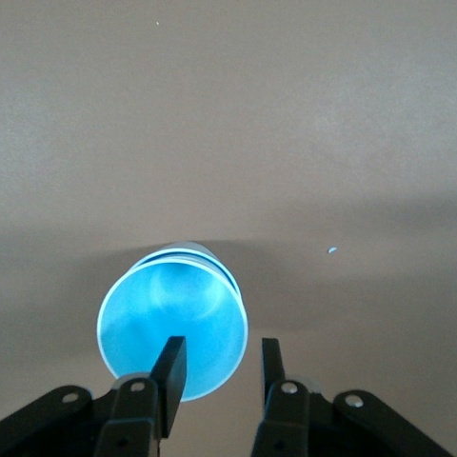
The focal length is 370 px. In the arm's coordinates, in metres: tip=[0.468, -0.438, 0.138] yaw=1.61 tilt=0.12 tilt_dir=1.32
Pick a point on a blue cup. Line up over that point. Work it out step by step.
Blue cup: at (178, 292)
Going straight down, the gripper lands at: (214, 294)
Gap right in the picture ≈ -0.028 m
Gap up in the picture ≈ 0.001 m
Picture right, in the arm's axes = (cos(yaw), sin(yaw)) = (cos(1.61), sin(1.61)) = (-0.039, 0.999)
Picture up, in the arm's axes = (-sin(yaw), cos(yaw)) = (-0.999, -0.039)
Move = gap right × picture right + gap up × picture up = -0.028 × (-0.039, 0.999) + 0.001 × (-0.999, -0.039) = (0.000, -0.028) m
New position = tip + move = (0.468, -0.438) + (0.000, -0.028) = (0.468, -0.466) m
Length of the move = √(0.000² + (-0.028)²) = 0.028 m
Lined up before moving (within 0.02 m)? 0.028 ≥ 0.02, so no
